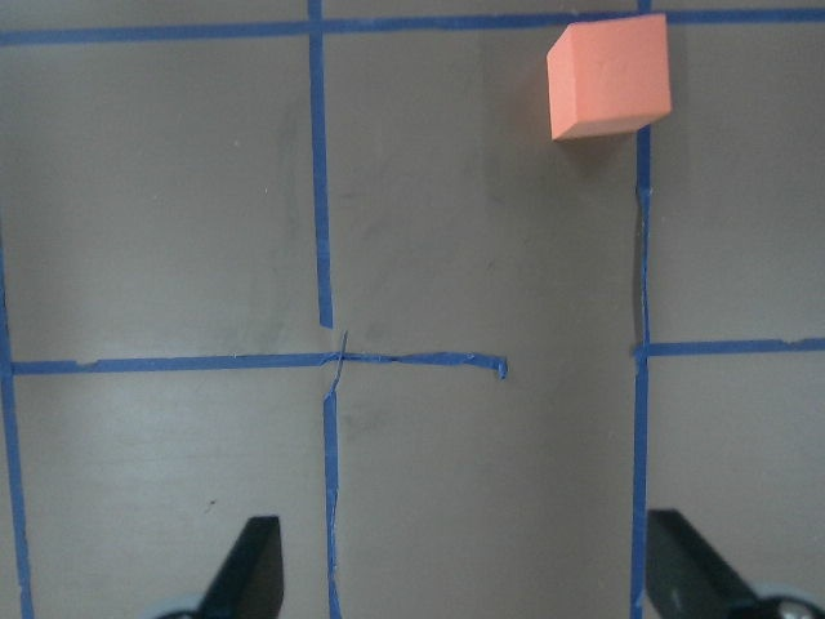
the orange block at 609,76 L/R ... Right.
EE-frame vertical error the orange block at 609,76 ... Up: 0.181 metres.
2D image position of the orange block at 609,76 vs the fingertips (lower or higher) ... Higher.
